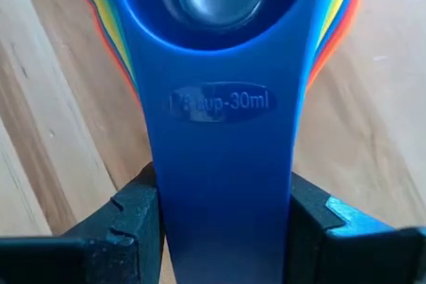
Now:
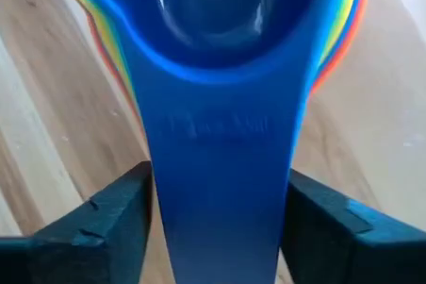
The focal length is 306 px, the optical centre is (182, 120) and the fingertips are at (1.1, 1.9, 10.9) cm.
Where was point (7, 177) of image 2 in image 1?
[36, 167]
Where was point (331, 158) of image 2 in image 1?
[378, 157]
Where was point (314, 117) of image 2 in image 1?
[363, 116]
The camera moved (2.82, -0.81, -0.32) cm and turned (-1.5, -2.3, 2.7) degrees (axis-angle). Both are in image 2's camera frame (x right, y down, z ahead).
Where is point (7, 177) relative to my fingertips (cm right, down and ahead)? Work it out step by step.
Match in image 1: (36, 167)
Lens distortion: small
With the camera's turn undone = (36, 167) rotated by (1.5, 2.3, -2.7) degrees = (53, 164)
Disparity in x = 53 − 7 = 46 px
Pixels from centre = 53 − 182 = -129 px
Depth = (focal length × move right − pixels from centre × move ahead) / disparity = (306 × 2.82 − (-129) × (-0.32)) / 46 = (862.92 − 41.28) / 46 = 821.64 / 46 = 17.9 cm
Right of the camera ≈ -10.4 cm
Down from the camera ≈ 3.4 cm
Offset = (right, down, depth) − fingertips = (-10.4, 3.4, 17.9) − (1.1, 1.9, 10.9) = (-11.5, 1.5, 7.0) cm
If I closed now, would that point be between the fingertips? no
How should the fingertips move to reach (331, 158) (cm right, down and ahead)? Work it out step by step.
Match in image 1: (378, 157)
Lens distortion: small
With the camera's turn undone = (378, 157) rotated by (1.5, 2.3, -2.7) degrees = (397, 140)
Disparity in x = 397 − 331 = 66 px
Pixels from centre = 397 − 182 = 215 px
Depth = (focal length × move right − pixels from centre × move ahead) / disparity = (306 × 2.82 − 215 × (-0.32)) / 66 = (862.92 − (-68.8)) / 66 = 931.72 / 66 = 14.1 cm
Right of the camera = (x − centre x) × depth / focal length = (331 − 182) × 14.1 / 306 = 6.9 cm
Down from the camera = (y − centre y) × depth / focal length = (158 − 120) × 14.1 / 306 = 1.8 cm
Offset = (right, down, depth) − fingertips = (6.9, 1.8, 14.1) − (1.1, 1.9, 10.9) = (5.8, -0.1, 3.2) cm
If I closed now, would that point be between the fingertips? no
